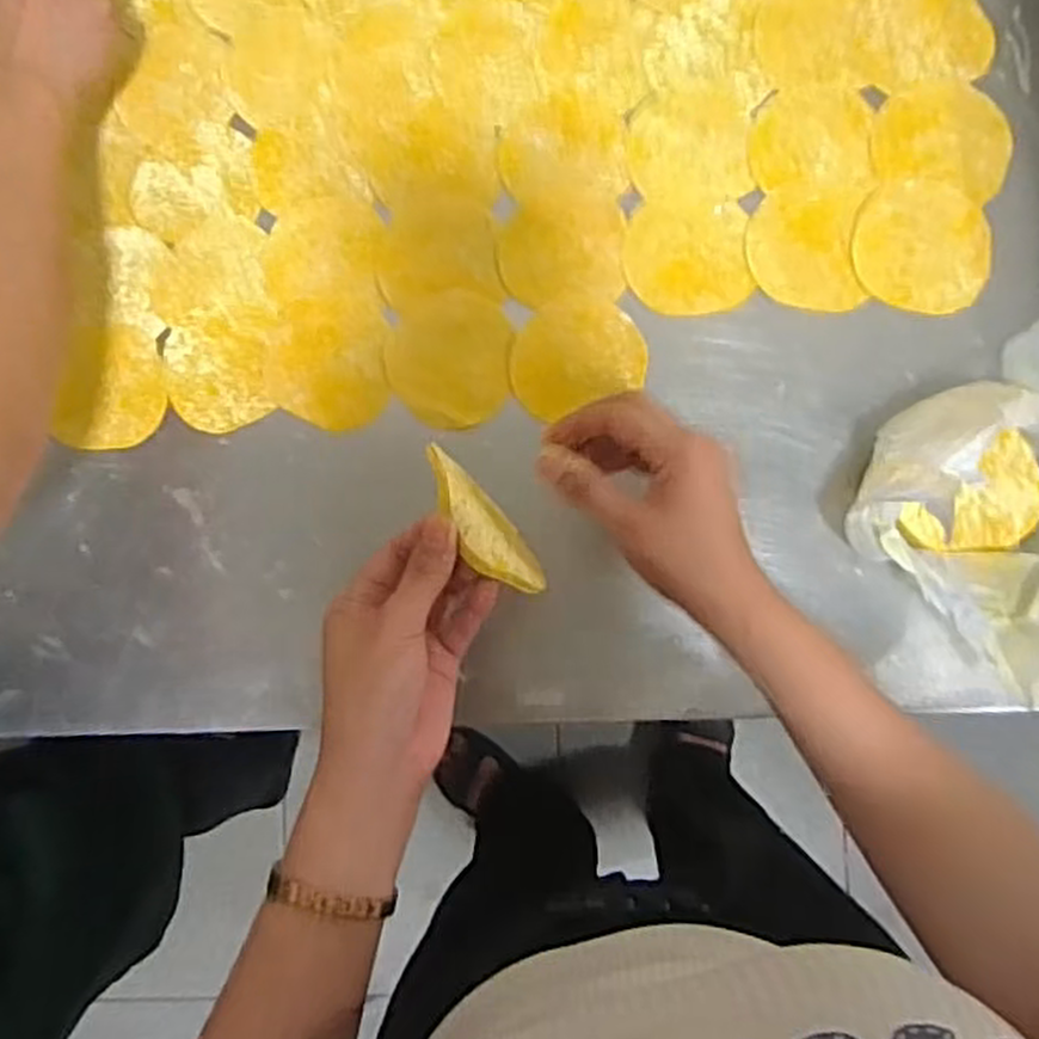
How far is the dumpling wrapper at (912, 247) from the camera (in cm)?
57.7
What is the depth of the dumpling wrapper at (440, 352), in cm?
58.4
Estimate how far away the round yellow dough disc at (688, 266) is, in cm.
58.5
